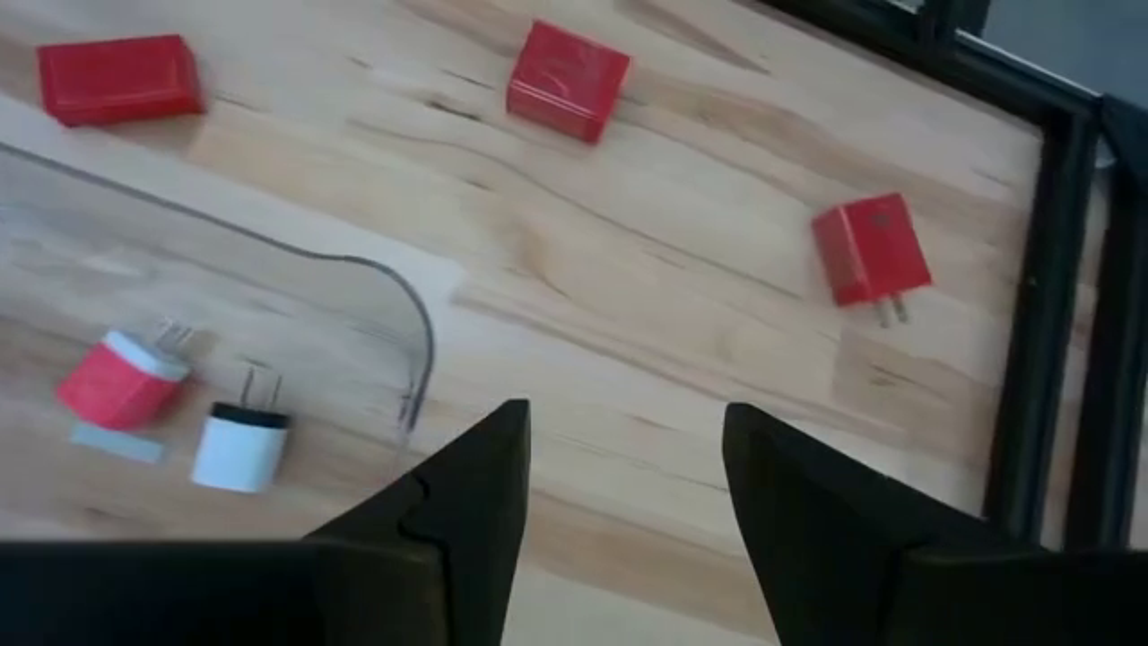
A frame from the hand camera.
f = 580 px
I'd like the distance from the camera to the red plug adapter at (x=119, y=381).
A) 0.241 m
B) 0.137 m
A
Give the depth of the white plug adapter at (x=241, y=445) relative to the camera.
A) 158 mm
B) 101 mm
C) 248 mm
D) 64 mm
C
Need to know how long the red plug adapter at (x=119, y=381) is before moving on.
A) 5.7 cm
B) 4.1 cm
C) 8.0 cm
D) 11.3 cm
A
